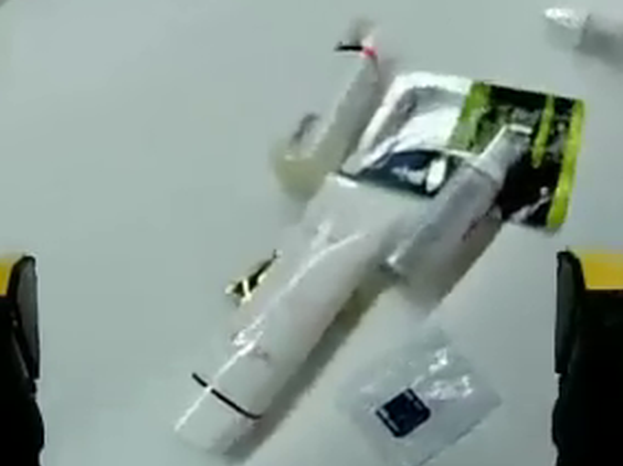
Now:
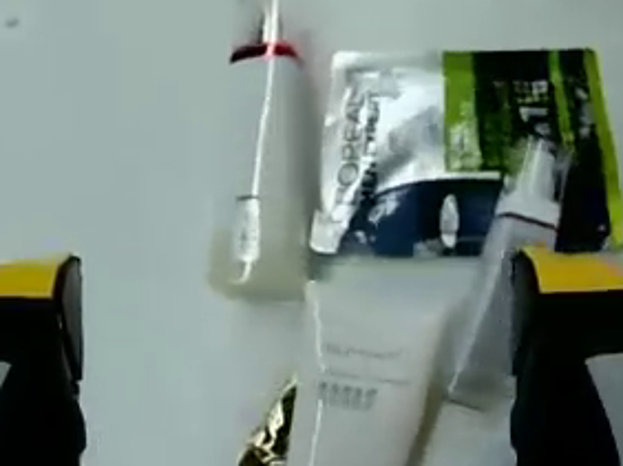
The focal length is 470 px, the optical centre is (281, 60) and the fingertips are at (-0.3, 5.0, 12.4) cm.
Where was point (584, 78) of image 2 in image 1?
[569, 117]
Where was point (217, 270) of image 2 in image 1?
[274, 150]
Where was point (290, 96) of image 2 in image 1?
[366, 84]
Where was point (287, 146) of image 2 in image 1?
[350, 112]
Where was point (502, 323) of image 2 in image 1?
[439, 241]
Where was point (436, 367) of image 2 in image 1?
[378, 251]
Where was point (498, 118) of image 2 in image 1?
[493, 125]
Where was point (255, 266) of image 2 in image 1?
[300, 155]
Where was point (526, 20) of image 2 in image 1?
[541, 74]
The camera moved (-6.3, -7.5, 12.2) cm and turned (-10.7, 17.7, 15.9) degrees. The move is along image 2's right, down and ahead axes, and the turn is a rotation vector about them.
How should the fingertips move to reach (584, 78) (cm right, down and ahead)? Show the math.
Same point in image 1: (569, 117)
Lens distortion: noticeable, but triangulation still works here
Without the rotation = (569, 117) rotated by (10.7, -17.7, -15.9) degrees = (392, -25)
Shift in x = 392 - 584 = -192 px
Pixels from centre = 392 - 281 = 111 px
Depth = (focal length × move right - pixels from centre × move ahead) / shift = (470 × (-6.3) - 111 × 12.2) / (-192) = (-2961 - 1354.2) / (-192) = -4315.2 / (-192) = 22.5 cm
Right of the camera ≈ 17.1 cm
Down from the camera ≈ 1.0 cm
From the fingertips = (right, down, depth) - fingertips = (17.1, 1.0, 22.5) - (-0.3, 5.0, 12.4) = (17.4, -4.0, 10.1) cm
Between the fingers? no
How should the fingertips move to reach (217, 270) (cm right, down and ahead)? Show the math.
Same point in image 1: (274, 150)
Lens distortion: too large to triangulate
Depth by eye ≈ 18.9 cm
Right of the camera ≈ -2.8 cm
Down from the camera ≈ 9.2 cm
From the fingertips = (right, down, depth) - fingertips = (-2.8, 9.2, 18.9) - (-0.3, 5.0, 12.4) = (-2.5, 4.2, 6.5) cm
Between the fingers? no
